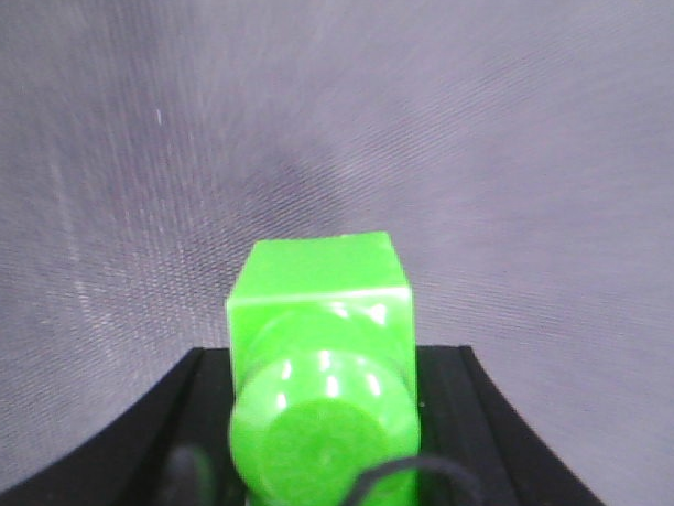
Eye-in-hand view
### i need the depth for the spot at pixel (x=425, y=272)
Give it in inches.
Somewhere near 8 inches.

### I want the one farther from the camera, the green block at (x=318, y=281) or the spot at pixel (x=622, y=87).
The farther one is the spot at pixel (x=622, y=87).

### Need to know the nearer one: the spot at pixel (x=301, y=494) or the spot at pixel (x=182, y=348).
The spot at pixel (x=301, y=494) sits closer.

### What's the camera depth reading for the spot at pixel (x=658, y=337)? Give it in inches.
8 inches, roughly.

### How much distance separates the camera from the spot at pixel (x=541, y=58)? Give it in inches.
Estimated at 7 inches.

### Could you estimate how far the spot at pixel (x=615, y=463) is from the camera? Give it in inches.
Roughly 8 inches.

